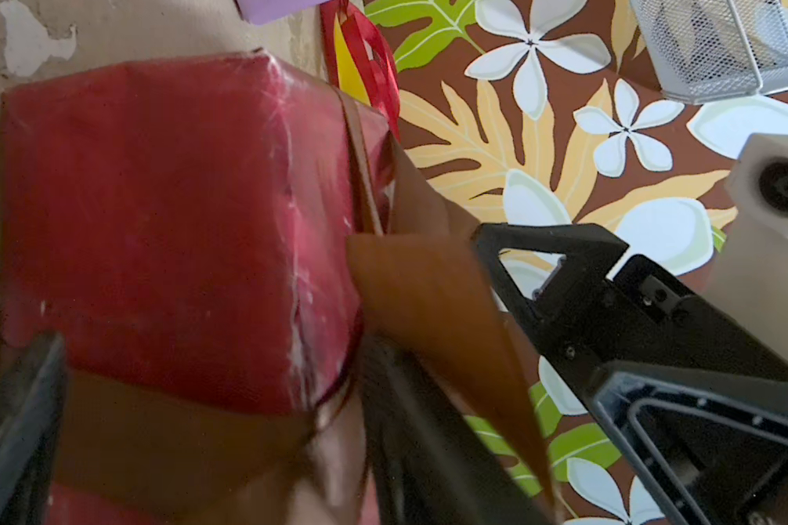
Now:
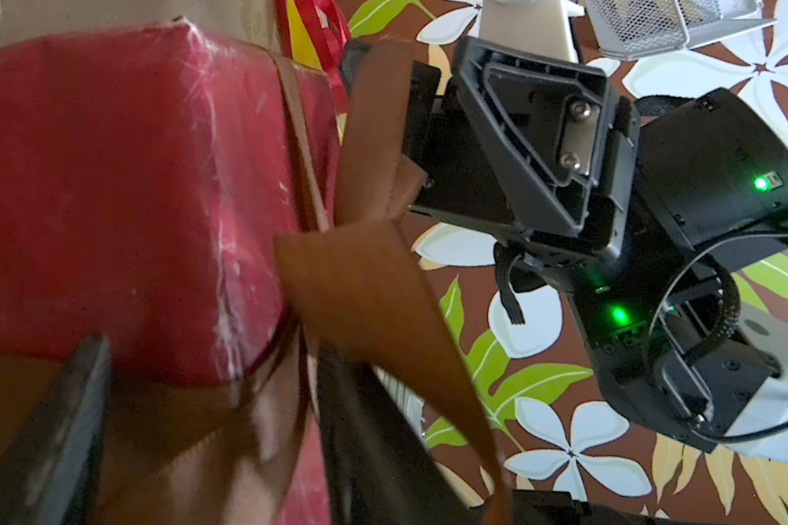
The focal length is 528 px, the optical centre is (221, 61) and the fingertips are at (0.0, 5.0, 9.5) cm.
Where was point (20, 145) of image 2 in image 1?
[101, 165]
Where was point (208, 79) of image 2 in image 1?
[286, 109]
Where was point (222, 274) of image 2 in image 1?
[296, 301]
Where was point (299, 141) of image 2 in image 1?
[362, 175]
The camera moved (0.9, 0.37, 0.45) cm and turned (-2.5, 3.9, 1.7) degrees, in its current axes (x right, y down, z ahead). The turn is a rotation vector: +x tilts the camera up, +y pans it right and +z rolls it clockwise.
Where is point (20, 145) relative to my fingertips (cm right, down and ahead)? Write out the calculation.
In image 1: (101, 165)
Lens distortion: small
With the camera's turn undone = (101, 165) rotated by (2.5, -3.9, -1.7) degrees = (67, 147)
Parallax in x = 67 - 20 = 47 px
Pixels from centre = 67 - 221 = -154 px
Depth = (focal length · move right - pixels from centre · move ahead) / parallax = (528 · 0.9 - (-154) · 0.45) / 47 = (475.2 - (-69.3)) / 47 = 544.5 / 47 = 11.6 cm
Right of the camera = (x - centre x) · depth / focal length = (20 - 221) · 11.6 / 528 = -4.4 cm
Down from the camera = (y - centre y) · depth / focal length = (145 - 61) · 11.6 / 528 = 1.8 cm
From the fingertips = (right, down, depth) - fingertips = (-4.4, 1.8, 11.6) - (0.0, 5.0, 9.5) = (-4.4, -3.2, 2.1) cm
Between the fingers? no
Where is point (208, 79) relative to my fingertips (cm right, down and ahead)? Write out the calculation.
In image 1: (286, 109)
Lens distortion: small
With the camera's turn undone = (286, 109) rotated by (2.5, -3.9, -1.7) degrees = (251, 84)
Parallax in x = 251 - 208 = 43 px
Pixels from centre = 251 - 221 = 30 px
Depth = (focal length · move right - pixels from centre · move ahead) / parallax = (528 · 0.9 - 30 · 0.45) / 43 = (475.2 - 13.5) / 43 = 461.7 / 43 = 10.7 cm
Right of the camera = (x - centre x) · depth / focal length = (208 - 221) · 10.7 / 528 = -0.3 cm
Down from the camera = (y - centre y) · depth / focal length = (79 - 61) · 10.7 / 528 = 0.4 cm
From the fingertips = (right, down, depth) - fingertips = (-0.3, 0.4, 10.7) - (0.0, 5.0, 9.5) = (-0.3, -4.6, 1.2) cm
Between the fingers? no
